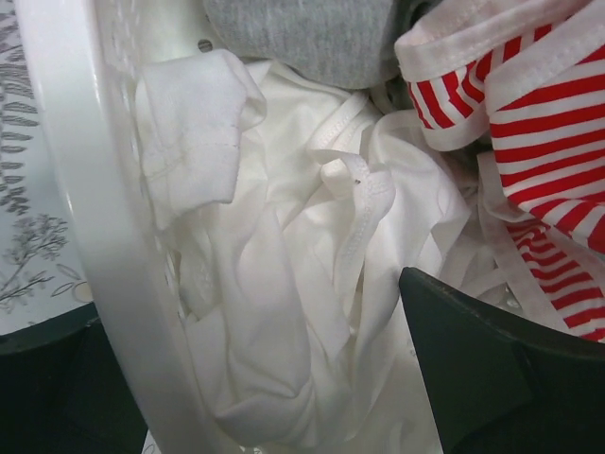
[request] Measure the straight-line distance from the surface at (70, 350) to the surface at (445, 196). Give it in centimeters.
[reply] 13.4 cm
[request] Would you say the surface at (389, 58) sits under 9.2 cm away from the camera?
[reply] No
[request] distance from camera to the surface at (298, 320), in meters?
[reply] 0.103 m
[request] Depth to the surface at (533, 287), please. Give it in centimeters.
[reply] 16.0 cm
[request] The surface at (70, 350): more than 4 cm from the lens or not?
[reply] Yes
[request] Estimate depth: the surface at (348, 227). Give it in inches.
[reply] 5.0 in
